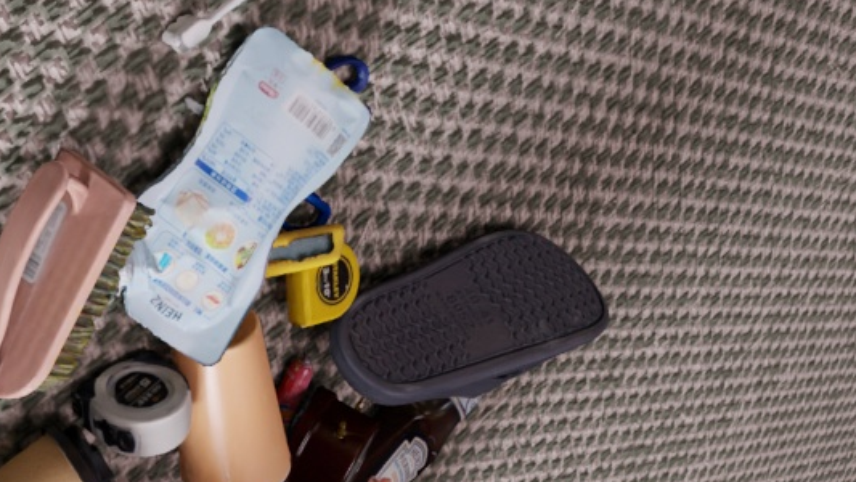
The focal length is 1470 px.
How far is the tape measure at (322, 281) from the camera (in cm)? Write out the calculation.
Opposite edges: (350, 248), (293, 324)
Real size across the line of sight ≈ 6.6 cm
Size in the image = √((350 - 293)² + (324 - 248)²) = 95 px
Depth = focal length × real size / size in the image = 1470 × 6.6 / 95 = 102.1 cm
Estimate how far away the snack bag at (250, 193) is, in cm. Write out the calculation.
Opposite edges: (317, 60), (145, 329)
Real size across the line of sight ≈ 19.4 cm
Size in the image = √((317 - 145)² + (329 - 60)²) = 319 px
Depth = focal length × real size / size in the image = 1470 × 19.4 / 319 = 89.4 cm
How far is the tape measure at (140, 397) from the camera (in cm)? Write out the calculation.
Opposite edges: (76, 403), (192, 403)
Real size across the line of sight ≈ 7.4 cm
Size in the image = 192 - 76 = 116 px
Depth = focal length × real size / size in the image = 1470 × 7.4 / 116 = 93.8 cm
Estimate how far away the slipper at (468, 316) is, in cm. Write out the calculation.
Opposite edges: (346, 381), (583, 268)
Real size across the line of sight ≈ 19.9 cm
Size in the image = √((583 - 346)² + (381 - 268)²) = 263 px
Depth = focal length × real size / size in the image = 1470 × 19.9 / 263 = 111.2 cm
